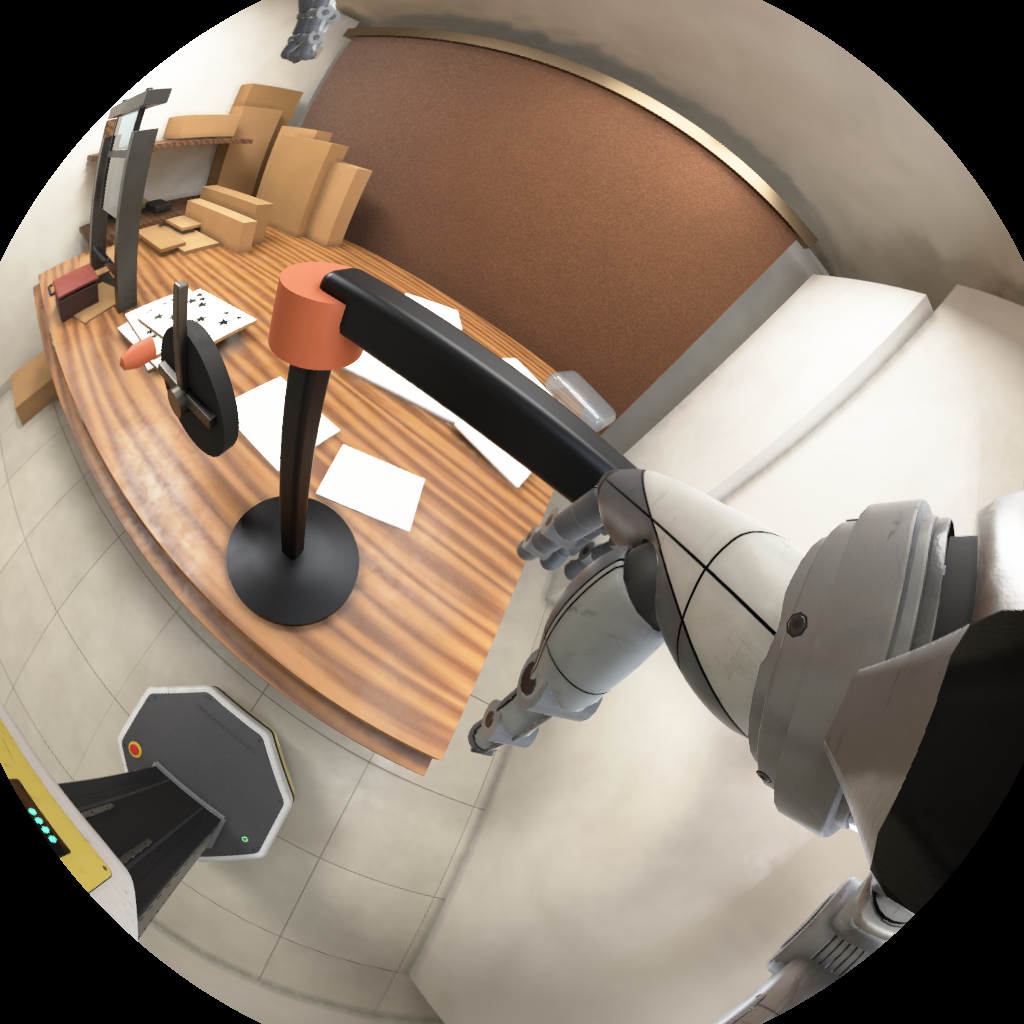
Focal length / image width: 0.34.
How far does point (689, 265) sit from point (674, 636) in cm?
187.4

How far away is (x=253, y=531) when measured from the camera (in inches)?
19.57

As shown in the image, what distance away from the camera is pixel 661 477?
106 mm

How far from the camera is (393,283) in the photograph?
1354mm

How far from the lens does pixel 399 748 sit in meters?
0.50

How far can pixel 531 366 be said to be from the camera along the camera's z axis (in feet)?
5.07

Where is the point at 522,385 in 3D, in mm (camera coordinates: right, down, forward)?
(7, -84, 217)

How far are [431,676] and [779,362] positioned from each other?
1656 millimetres

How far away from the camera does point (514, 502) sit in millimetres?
948

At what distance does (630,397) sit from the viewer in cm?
177.2

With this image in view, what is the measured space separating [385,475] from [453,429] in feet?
0.99

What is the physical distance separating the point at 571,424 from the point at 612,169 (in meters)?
1.82

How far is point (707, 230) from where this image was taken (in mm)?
1059

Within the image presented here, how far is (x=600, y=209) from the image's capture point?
1.17m

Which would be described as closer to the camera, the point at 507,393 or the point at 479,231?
the point at 507,393

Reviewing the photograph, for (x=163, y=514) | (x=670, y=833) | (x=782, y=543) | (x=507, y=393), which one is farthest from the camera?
(x=670, y=833)

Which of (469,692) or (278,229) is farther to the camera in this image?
(278,229)

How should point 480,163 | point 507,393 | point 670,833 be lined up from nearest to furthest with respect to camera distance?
point 507,393 < point 670,833 < point 480,163

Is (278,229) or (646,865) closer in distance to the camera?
(646,865)

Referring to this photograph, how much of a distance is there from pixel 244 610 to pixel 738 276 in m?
2.16

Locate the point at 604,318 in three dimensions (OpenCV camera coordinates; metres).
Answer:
(0.479, -1.003, 1.544)

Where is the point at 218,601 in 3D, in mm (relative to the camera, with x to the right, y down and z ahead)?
(-496, 151, 417)

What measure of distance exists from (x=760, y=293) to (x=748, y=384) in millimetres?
921
